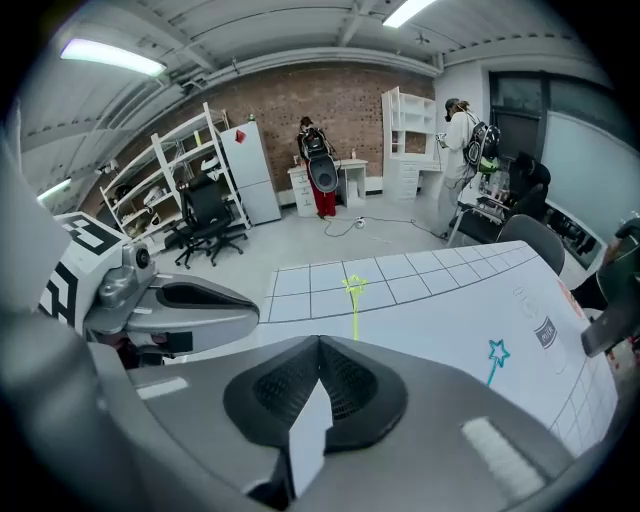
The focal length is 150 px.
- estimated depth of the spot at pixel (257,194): 2.1 metres
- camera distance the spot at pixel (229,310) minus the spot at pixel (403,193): -2.2 metres
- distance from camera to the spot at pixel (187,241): 1.8 metres
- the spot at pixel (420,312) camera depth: 0.2 metres
